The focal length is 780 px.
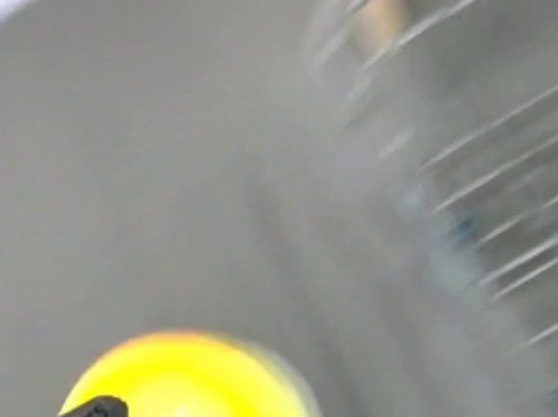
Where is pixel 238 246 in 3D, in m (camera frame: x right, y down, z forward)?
(-0.024, 0.023, 0.469)

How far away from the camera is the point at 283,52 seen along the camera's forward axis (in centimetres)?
51.4

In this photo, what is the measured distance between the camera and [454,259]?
422 millimetres

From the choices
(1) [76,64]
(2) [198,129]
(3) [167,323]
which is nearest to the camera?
(3) [167,323]

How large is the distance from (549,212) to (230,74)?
224 mm

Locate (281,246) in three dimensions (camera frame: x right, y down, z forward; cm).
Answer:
(0.2, 2.3, 46.0)

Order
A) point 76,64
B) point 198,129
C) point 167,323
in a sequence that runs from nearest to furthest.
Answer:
point 167,323 < point 198,129 < point 76,64

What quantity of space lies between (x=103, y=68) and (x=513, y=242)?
0.306 m

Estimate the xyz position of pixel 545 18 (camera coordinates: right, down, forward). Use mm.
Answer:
(159, -113, 465)

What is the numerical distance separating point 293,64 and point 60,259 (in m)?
0.194

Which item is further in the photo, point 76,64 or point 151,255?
point 76,64

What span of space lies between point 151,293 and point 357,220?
133mm

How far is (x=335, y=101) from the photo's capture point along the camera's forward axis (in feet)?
1.599

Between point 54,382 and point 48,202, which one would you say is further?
point 48,202

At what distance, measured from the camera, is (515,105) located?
0.449 m

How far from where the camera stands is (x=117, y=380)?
34.1cm

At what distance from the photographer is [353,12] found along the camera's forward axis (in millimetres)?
509

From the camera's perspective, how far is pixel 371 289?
432 millimetres

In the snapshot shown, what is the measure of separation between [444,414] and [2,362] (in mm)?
277

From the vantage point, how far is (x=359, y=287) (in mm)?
434

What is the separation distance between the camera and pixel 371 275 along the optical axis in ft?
1.427

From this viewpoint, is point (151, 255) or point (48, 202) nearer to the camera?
point (151, 255)

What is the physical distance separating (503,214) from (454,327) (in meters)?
0.069
